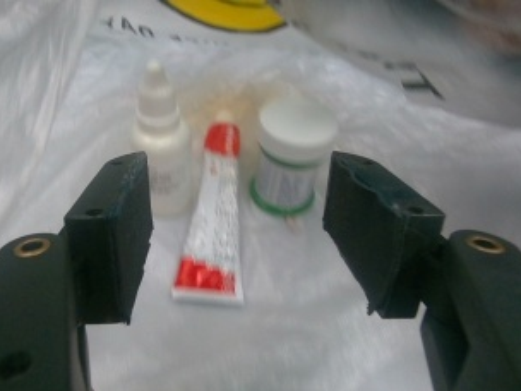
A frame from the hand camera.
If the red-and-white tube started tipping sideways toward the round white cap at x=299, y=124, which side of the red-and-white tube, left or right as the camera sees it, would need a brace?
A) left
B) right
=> B
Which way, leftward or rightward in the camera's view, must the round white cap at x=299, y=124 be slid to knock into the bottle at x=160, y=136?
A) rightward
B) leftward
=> B
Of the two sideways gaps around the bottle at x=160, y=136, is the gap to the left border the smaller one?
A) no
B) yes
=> B
